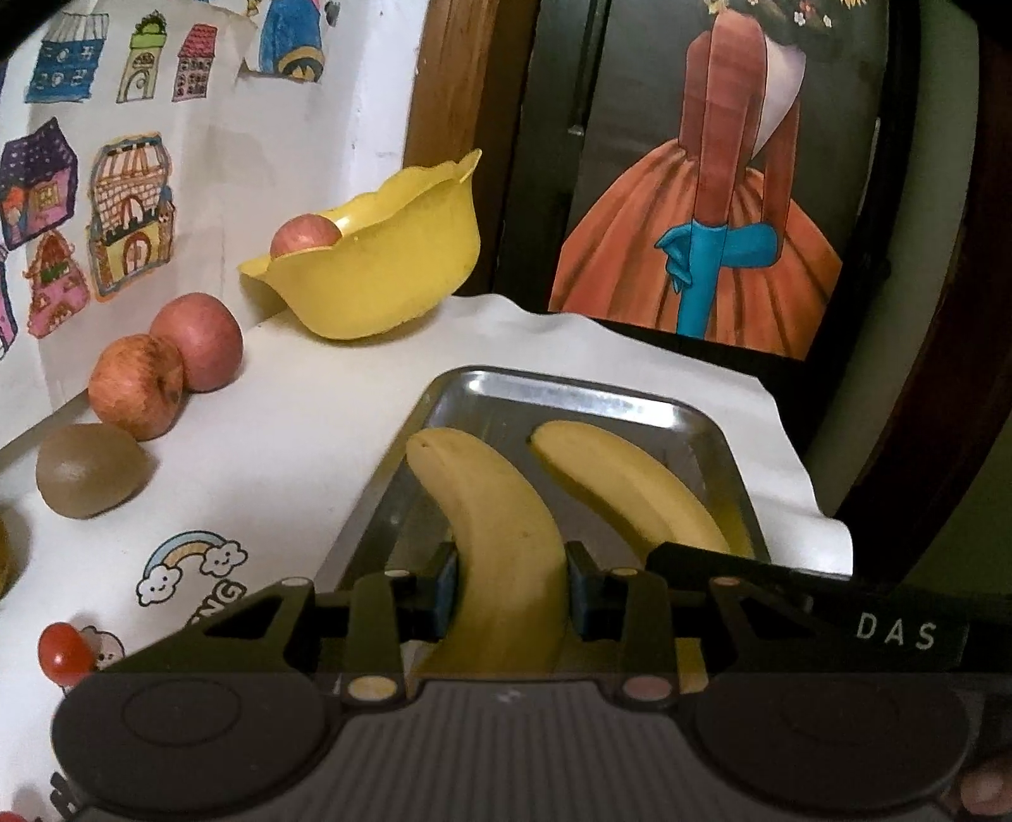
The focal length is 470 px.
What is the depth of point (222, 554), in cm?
18.0
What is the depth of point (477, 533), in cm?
14.2
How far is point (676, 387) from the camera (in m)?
0.405
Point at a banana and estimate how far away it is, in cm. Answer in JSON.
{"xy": [602, 469], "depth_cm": 17.7}
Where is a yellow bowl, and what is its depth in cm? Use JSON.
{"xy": [409, 246], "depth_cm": 29.7}
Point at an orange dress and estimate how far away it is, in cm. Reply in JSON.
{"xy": [609, 275], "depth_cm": 74.7}
